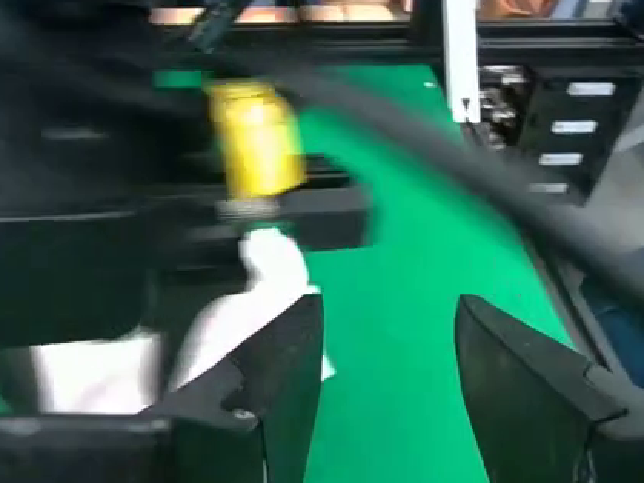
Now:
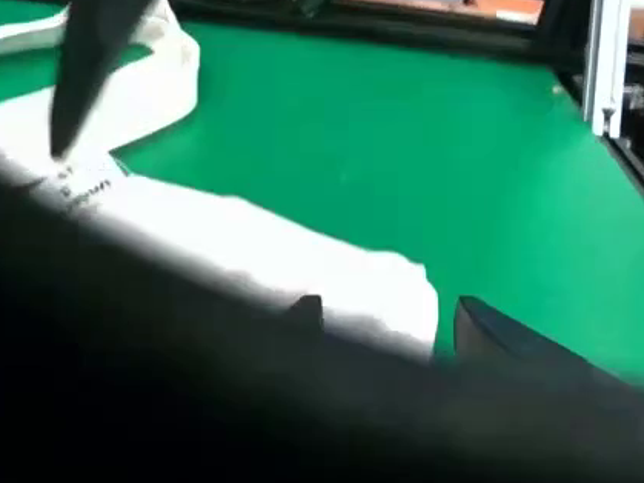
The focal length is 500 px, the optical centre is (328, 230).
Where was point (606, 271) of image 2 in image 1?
[446, 247]
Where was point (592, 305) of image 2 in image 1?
[430, 277]
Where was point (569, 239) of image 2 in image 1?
[420, 224]
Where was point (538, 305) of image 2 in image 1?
[388, 284]
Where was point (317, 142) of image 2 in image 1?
hidden
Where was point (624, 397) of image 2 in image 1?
on the gripper
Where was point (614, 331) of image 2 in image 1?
[443, 295]
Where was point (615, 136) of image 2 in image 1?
[475, 120]
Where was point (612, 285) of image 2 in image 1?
[448, 257]
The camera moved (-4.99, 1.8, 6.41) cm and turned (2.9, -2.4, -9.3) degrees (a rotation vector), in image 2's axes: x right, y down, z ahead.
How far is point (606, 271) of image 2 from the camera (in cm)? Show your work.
Match in image 1: (446, 247)
Lens distortion: small
Corrected for the turn = (446, 247) rotated by (-2.9, 2.4, 9.3) degrees = (462, 293)
Disparity in x = 462 - 606 = -144 px
Pixels from centre = 462 - 328 = 134 px
Depth = (focal length · move right - pixels from centre · move ahead) / disparity = (500 · (-4.99) - 134 · 6.41) / (-144) = (-2495 - 858.94) / (-144) = -3353.94 / (-144) = 23.3 cm
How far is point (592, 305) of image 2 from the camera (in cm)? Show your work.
Match in image 1: (430, 277)
Lens distortion: small
Corrected for the turn = (430, 277) rotated by (-2.9, 2.4, 9.3) degrees = (442, 321)
Disparity in x = 442 - 592 = -150 px
Pixels from centre = 442 - 328 = 114 px
Depth = (focal length · move right - pixels from centre · move ahead) / disparity = (500 · (-4.99) - 114 · 6.41) / (-150) = (-2495 - 730.74) / (-150) = -3225.74 / (-150) = 21.5 cm
